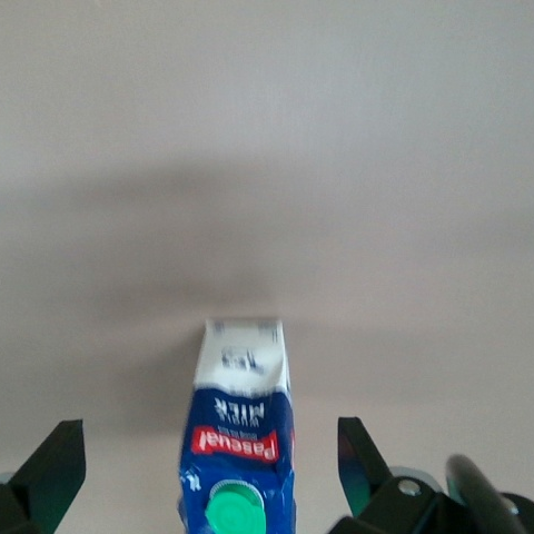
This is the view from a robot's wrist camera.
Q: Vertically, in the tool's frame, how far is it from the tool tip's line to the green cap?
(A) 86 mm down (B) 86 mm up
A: (A)
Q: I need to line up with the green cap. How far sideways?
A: 9 mm right.
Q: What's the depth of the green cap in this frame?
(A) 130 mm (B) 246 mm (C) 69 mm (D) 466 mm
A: (B)
